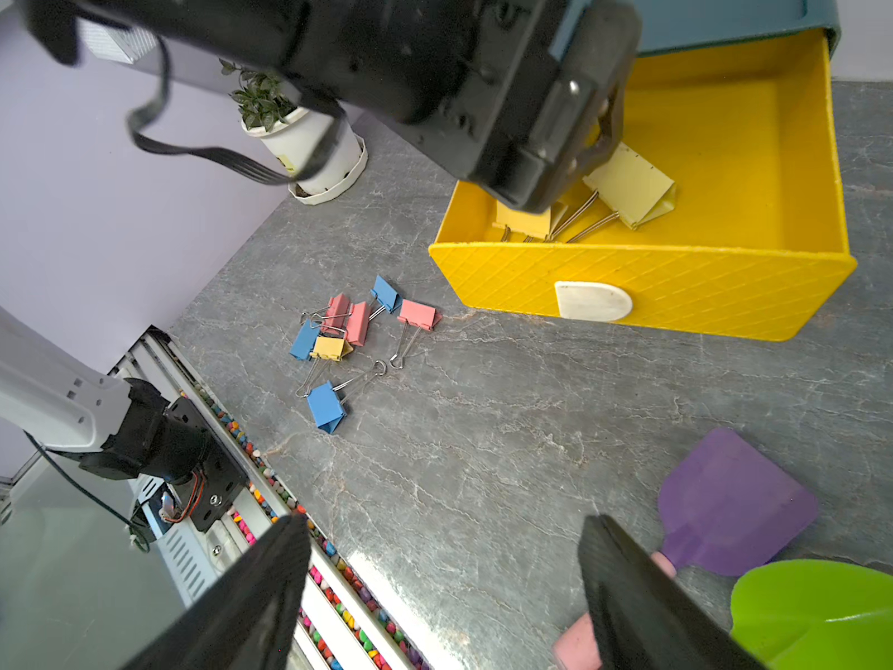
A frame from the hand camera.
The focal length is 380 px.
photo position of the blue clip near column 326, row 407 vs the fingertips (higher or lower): Higher
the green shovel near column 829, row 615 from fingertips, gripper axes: 24.3 centimetres right; 16.9 centimetres down; 7.4 centimetres forward
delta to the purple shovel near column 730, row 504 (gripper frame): 20.9 centimetres right; 14.2 centimetres down; 12.9 centimetres forward
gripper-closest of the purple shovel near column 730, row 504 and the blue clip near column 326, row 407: The purple shovel
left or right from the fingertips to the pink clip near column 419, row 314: Left
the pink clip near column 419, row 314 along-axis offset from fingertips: 34.7 centimetres
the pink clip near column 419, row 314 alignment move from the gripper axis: 2.8 centimetres left; 10.2 centimetres down
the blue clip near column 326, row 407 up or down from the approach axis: Down
